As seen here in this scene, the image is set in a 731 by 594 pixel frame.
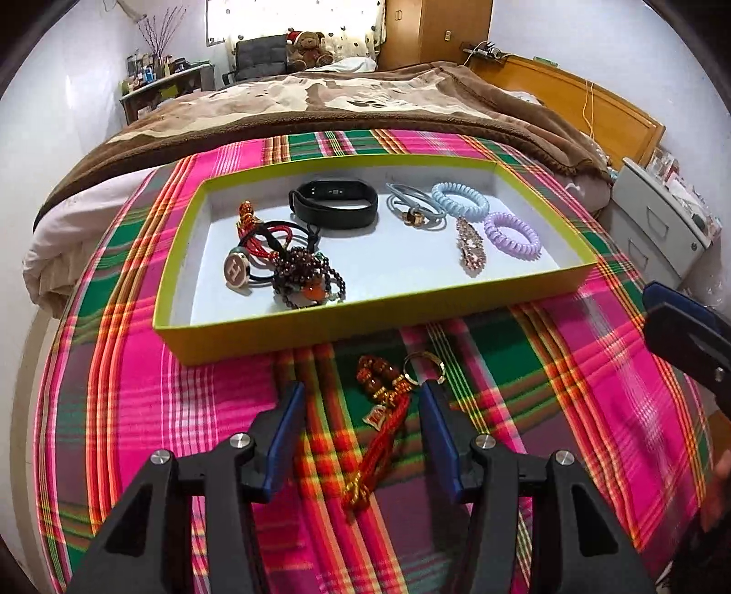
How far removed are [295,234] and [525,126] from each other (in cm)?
97.2

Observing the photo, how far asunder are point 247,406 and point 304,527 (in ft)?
0.199

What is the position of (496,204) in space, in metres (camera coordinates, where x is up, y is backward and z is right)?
(0.109, -0.238, 0.134)

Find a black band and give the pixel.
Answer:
[336,206]

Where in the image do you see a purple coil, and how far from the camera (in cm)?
(512, 236), 20.6 cm

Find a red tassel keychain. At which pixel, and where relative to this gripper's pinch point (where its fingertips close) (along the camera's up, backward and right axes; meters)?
[389,411], offset (-0.008, 0.012, 0.013)

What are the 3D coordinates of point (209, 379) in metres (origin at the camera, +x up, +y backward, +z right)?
(-0.033, -0.123, -0.076)

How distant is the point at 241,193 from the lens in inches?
7.84

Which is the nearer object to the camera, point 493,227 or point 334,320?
point 334,320

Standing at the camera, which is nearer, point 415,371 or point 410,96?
point 415,371

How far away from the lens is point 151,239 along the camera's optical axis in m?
0.186

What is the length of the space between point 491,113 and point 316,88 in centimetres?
71.9

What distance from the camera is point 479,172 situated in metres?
0.237

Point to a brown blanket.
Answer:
(366,105)

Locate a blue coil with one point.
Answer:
(457,199)

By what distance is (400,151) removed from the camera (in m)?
0.298

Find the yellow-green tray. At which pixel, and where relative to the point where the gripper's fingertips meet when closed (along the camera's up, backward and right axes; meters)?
(320,334), offset (0.026, 0.002, -0.018)

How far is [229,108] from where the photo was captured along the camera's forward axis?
649 mm

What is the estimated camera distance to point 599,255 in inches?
8.31

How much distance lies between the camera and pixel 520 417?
0.394 feet

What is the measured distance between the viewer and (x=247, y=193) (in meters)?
0.201

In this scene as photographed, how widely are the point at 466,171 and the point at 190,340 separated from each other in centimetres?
26.5

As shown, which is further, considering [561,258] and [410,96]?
[410,96]
